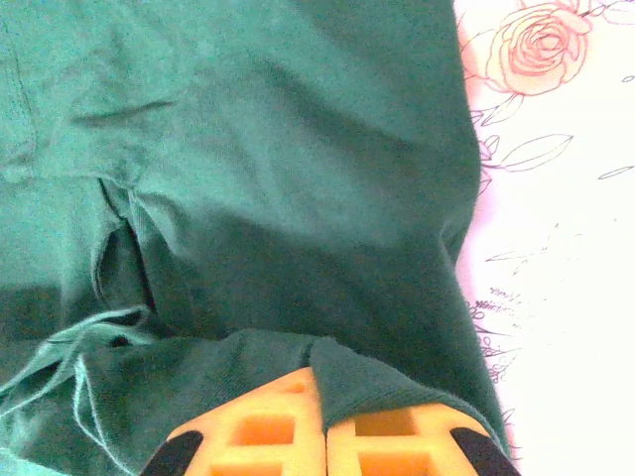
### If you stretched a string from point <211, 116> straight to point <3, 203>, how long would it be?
About 13.2 centimeters

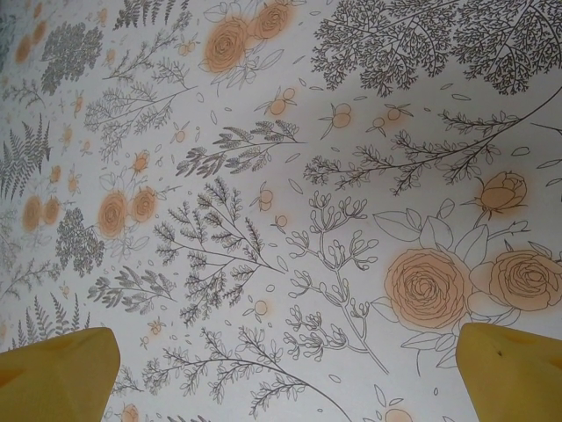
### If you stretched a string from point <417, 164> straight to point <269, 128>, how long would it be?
About 9.9 centimeters

